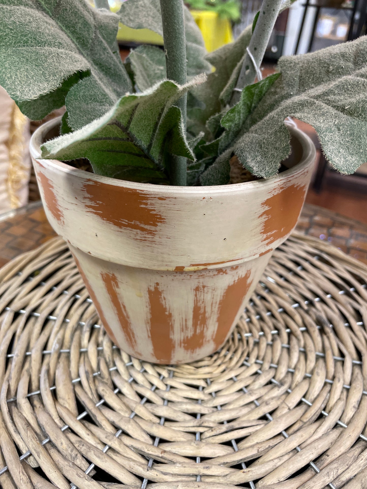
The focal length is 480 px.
1. Which is nearer to the camera, would you say: the pot base or the fuzzy green leaf at [131, 136]? Tell me briefly.
Going with the fuzzy green leaf.
2. Quick one: depth of the pot lip? Tell me briefly.
10.0 in.
3. How long is the pot lip in actual size? Tell me briefly.
Somewhere around 6.0 in.
